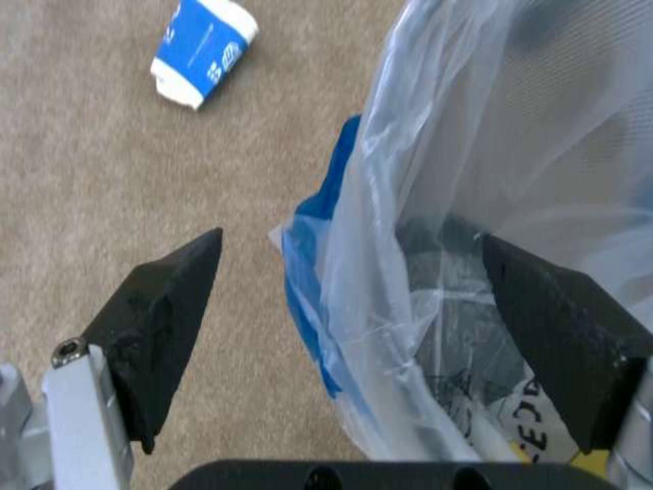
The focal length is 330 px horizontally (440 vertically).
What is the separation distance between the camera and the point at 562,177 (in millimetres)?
196

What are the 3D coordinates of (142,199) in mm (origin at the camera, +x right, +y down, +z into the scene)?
(-227, -43, 406)

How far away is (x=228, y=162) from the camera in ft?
1.36

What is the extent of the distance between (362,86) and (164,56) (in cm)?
25.9

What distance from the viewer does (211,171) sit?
413 mm

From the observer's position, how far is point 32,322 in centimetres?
37.6

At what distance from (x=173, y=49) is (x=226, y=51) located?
0.07 metres

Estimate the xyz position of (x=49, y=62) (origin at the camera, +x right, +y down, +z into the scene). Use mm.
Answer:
(-381, -189, 450)

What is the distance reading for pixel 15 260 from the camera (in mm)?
392

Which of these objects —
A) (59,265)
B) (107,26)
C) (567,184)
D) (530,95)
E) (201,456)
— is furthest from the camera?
(107,26)

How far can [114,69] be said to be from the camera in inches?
17.59

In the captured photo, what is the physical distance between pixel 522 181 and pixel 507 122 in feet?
0.11

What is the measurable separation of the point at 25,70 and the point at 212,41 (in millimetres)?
267

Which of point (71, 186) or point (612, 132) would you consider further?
point (71, 186)

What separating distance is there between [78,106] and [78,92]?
0.02m

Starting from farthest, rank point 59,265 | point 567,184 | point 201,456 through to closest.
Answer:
point 59,265, point 201,456, point 567,184

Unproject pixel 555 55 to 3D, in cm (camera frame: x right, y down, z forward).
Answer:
(11.3, -7.1, 16.2)

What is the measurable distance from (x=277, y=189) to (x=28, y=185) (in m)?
0.32

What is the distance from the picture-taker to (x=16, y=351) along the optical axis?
36.9cm

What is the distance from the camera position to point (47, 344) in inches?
14.59

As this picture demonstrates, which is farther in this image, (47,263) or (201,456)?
(47,263)

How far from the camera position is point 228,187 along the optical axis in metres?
0.41

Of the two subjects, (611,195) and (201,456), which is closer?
(611,195)
